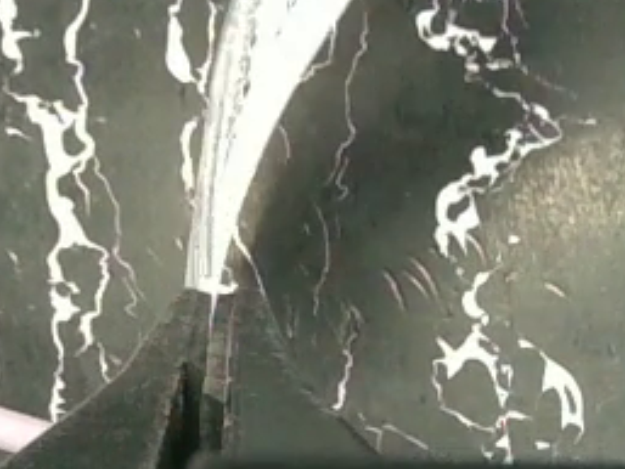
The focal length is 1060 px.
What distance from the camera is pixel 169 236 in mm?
408

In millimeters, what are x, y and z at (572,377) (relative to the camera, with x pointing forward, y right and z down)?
(390, 94, 52)

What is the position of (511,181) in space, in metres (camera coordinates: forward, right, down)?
(0.398, 0.074, -0.020)

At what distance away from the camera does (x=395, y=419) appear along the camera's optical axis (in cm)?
39.5

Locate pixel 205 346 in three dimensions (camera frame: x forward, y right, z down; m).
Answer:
(0.125, -0.013, 0.013)

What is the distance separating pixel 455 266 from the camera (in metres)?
0.397

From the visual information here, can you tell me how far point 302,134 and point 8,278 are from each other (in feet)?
0.423

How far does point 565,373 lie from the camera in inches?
15.37

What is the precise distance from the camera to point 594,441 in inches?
15.24

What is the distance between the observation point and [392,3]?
0.407 m

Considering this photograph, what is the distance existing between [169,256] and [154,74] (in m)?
0.073

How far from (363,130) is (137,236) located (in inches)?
3.82

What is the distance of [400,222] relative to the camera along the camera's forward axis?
401 millimetres

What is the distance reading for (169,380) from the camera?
107 mm

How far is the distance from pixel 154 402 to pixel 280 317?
0.993 ft

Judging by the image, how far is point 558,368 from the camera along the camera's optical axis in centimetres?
39.1
